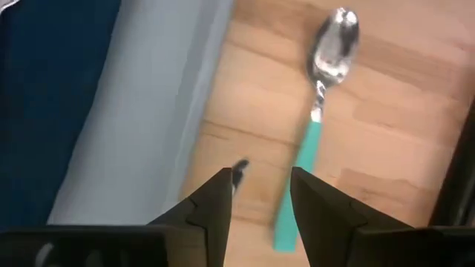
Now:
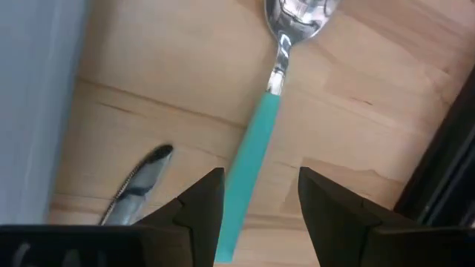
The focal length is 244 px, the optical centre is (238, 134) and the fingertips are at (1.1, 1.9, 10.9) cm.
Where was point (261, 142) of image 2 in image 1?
[311, 156]
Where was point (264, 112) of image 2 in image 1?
[310, 135]
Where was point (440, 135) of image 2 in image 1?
[460, 147]
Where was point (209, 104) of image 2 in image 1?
[273, 131]
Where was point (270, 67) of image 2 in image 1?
[311, 104]
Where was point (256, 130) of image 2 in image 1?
[306, 149]
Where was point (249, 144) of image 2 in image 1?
[302, 158]
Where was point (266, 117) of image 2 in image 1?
[312, 139]
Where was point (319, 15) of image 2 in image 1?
[342, 69]
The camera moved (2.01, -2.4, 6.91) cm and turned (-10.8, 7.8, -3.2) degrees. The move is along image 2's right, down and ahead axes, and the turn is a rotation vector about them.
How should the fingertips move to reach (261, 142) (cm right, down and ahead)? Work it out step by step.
In image 1: (311, 156)
Lens distortion: small
Corrected for the turn = (311, 156) rotated by (10.8, -7.8, 3.2) degrees = (276, 113)
Disparity in y = 113 - 142 = -29 px
Pixels from centre = 113 - 134 = -21 px
Depth = (focal length * move down - pixels from centre * move ahead) / disparity = (244 * (-2.4) - (-21) * 6.91) / (-29) = (-585.6 - (-145.11)) / (-29) = -440.49 / (-29) = 15.2 cm
Right of the camera = (x - centre x) * depth / focal length = (261 - 238) * 15.2 / 244 = 1.4 cm
Down from the camera = (y - centre y) * depth / focal length = (142 - 134) * 15.2 / 244 = 0.5 cm
From the fingertips = (right, down, depth) - fingertips = (1.4, 0.5, 15.2) - (1.1, 1.9, 10.9) = (0.3, -1.4, 4.3) cm
Between the fingers? no
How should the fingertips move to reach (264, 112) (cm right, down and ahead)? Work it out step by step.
In image 1: (310, 135)
Lens distortion: small
Corrected for the turn = (310, 135) rotated by (10.8, -7.8, 3.2) degrees = (277, 92)
Disparity in y = 92 - 112 = -20 px
Pixels from centre = 92 - 134 = -42 px
Depth = (focal length * move down - pixels from centre * move ahead) / disparity = (244 * (-2.4) - (-42) * 6.91) / (-20) = (-585.6 - (-290.22)) / (-20) = -295.38 / (-20) = 14.8 cm
Right of the camera = (x - centre x) * depth / focal length = (264 - 238) * 14.8 / 244 = 1.6 cm
Down from the camera = (y - centre y) * depth / focal length = (112 - 134) * 14.8 / 244 = -1.3 cm
From the fingertips = (right, down, depth) - fingertips = (1.6, -1.3, 14.8) - (1.1, 1.9, 10.9) = (0.5, -3.2, 3.9) cm
Between the fingers? no
